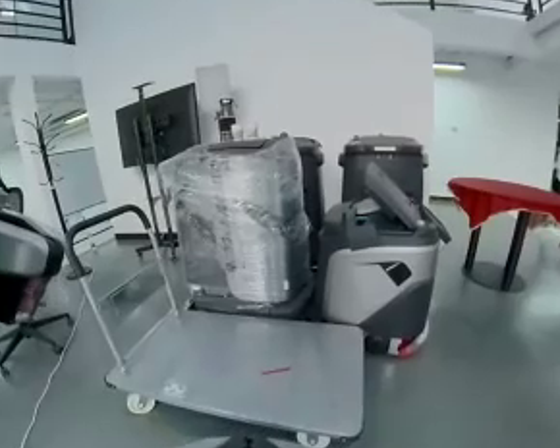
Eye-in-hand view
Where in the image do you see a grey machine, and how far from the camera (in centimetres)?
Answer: [383, 261], 127 cm
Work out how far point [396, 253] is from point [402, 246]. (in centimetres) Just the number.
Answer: 4
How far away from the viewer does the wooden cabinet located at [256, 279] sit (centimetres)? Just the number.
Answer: No wooden cabinet visible.
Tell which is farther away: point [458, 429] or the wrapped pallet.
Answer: wrapped pallet
